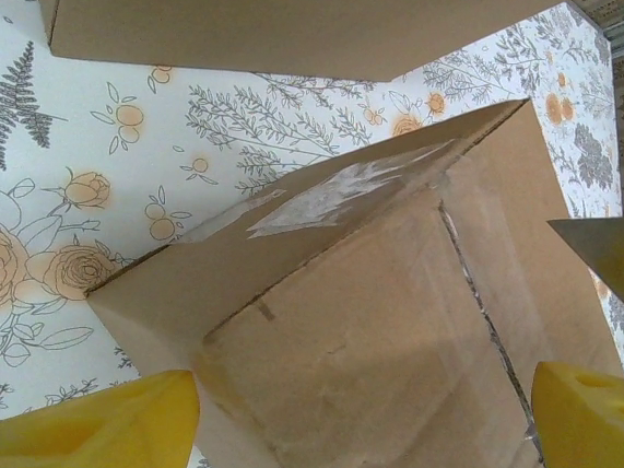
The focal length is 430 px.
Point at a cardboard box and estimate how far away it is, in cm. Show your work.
Position in the image: (348, 23)
Edges: (45, 24), (509, 24)
Span in pixels = 509 - 45 = 464 px
Physical span ≈ 24.4 cm
Depth = focal length * physical span / span in pixels = 430 * 24.4 / 464 = 22.6 cm
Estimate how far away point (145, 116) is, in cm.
22.7
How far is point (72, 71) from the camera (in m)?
0.206
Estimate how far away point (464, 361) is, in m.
0.116
